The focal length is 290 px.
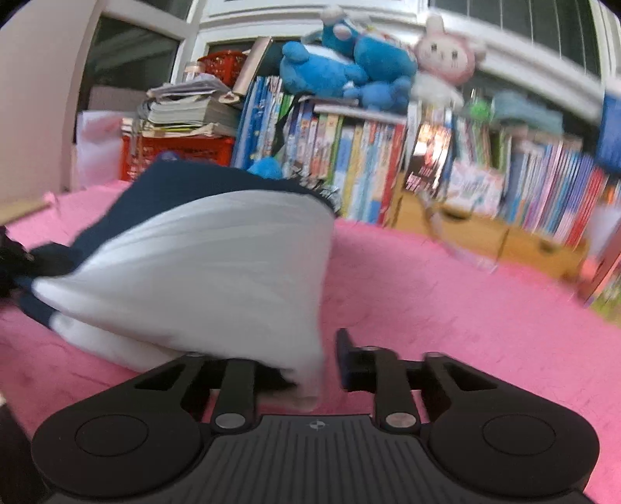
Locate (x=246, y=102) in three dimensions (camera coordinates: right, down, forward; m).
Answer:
(-0.151, -0.347, 0.538)

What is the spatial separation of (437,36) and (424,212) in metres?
0.457

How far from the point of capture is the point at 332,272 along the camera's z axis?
0.330m

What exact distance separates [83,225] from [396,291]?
0.430 metres

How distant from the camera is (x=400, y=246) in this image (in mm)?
487

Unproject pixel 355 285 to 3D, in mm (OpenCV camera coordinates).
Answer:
(40, 21, 307)

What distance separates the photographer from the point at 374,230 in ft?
1.799

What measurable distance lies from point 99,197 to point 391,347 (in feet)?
1.983

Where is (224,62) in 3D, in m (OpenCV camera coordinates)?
(-0.216, -0.472, 0.529)

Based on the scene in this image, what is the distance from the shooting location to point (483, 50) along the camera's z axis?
0.506 m

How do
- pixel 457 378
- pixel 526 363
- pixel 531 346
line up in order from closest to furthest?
pixel 457 378 → pixel 526 363 → pixel 531 346

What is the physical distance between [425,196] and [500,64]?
0.492 metres

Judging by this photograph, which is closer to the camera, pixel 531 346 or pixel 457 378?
pixel 457 378

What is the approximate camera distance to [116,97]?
21.50 inches

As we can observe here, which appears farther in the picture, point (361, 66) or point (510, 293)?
point (361, 66)

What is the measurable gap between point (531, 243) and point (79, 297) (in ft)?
2.240

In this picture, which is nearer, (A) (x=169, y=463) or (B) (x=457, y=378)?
(A) (x=169, y=463)

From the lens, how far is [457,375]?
7.5 cm

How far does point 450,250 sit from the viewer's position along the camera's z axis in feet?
1.661

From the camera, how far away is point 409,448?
0.047 m

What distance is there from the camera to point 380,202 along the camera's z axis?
0.586 meters

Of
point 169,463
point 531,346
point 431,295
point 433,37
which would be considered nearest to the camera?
point 169,463

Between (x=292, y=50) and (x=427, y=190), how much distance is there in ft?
1.331
